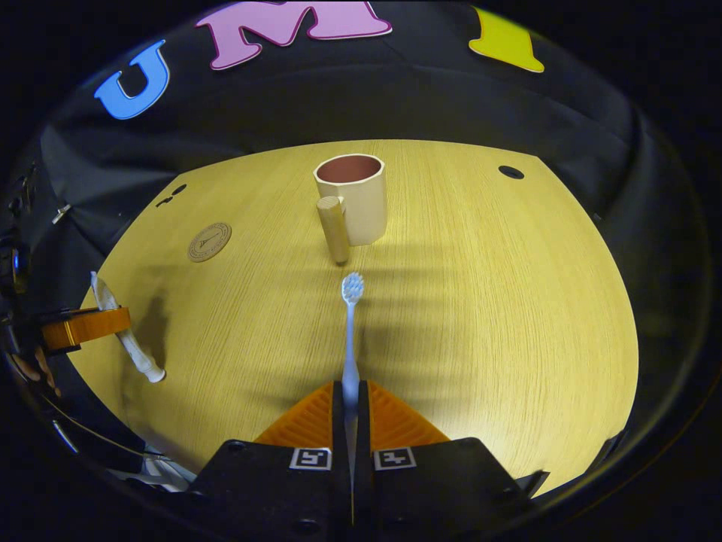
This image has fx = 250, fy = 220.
**Question:** the depth at the matte beige cup at (354, 188) (cm)? A rough figure will do.
**Answer:** 23 cm

**Question:** the depth at pixel (310, 316) (cm)? A rough figure will do.
**Answer:** 24 cm

**Question:** the depth at pixel (486, 406) (cm)? A rough figure will do.
**Answer:** 16 cm

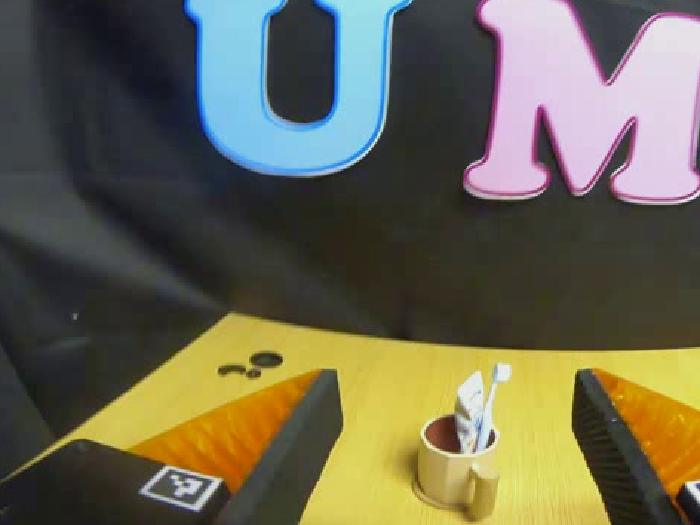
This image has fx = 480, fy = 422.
**Question:** the depth at pixel (550, 417) (cm)? A rough figure will do.
**Answer:** 59 cm

**Question:** the depth at the cup at (456, 473) (cm)? A rough figure will do.
**Answer:** 43 cm

**Question:** the depth at pixel (580, 153) (cm)? A rough figure will do.
**Answer:** 56 cm

